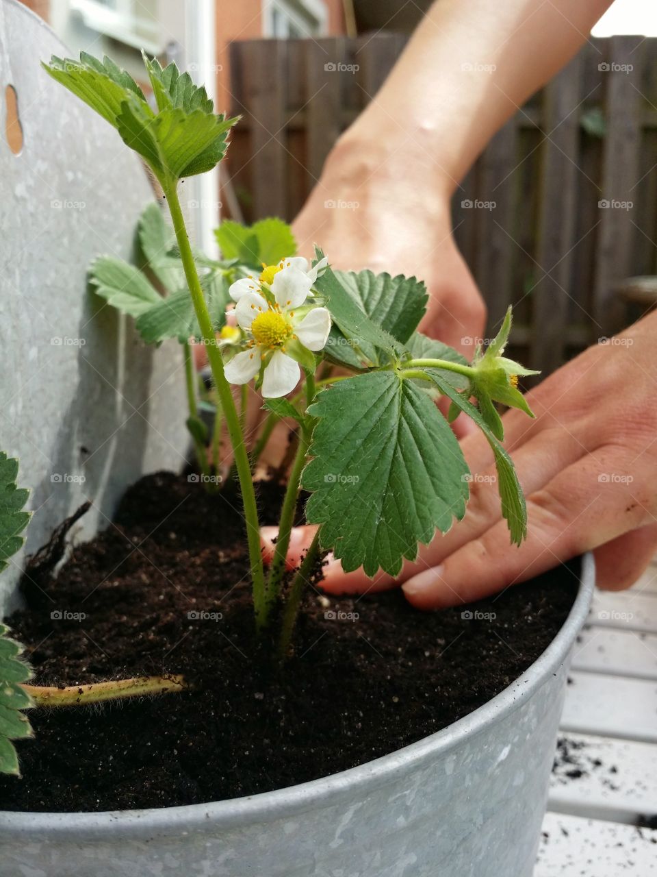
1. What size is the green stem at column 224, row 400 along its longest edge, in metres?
around 0.105 metres
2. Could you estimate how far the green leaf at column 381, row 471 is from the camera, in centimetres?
around 24.3 centimetres
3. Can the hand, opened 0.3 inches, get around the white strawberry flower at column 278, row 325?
no
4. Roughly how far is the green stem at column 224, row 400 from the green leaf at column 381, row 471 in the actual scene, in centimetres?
around 4.3 centimetres
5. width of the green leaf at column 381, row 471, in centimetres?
around 3.6 centimetres
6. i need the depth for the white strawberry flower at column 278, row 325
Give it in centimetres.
around 24.5 centimetres
